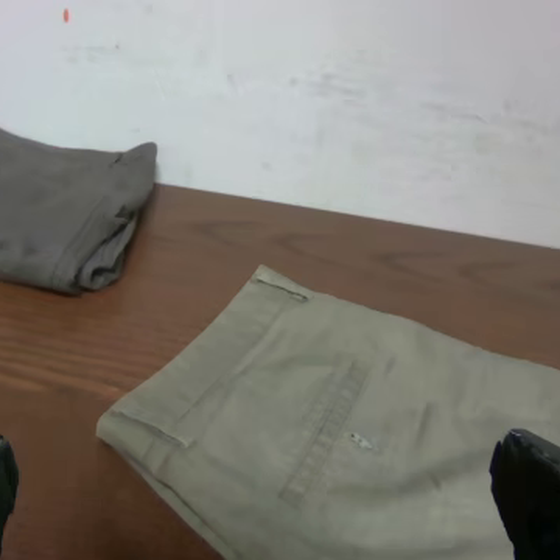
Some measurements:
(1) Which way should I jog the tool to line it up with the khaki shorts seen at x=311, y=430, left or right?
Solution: Should be right.
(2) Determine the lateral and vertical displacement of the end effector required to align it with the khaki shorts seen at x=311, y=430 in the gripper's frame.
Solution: The gripper should go 3.6 centimetres right and 15.2 centimetres down.
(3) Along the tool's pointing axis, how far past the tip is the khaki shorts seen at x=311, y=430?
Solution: Around 17.4 centimetres to go.
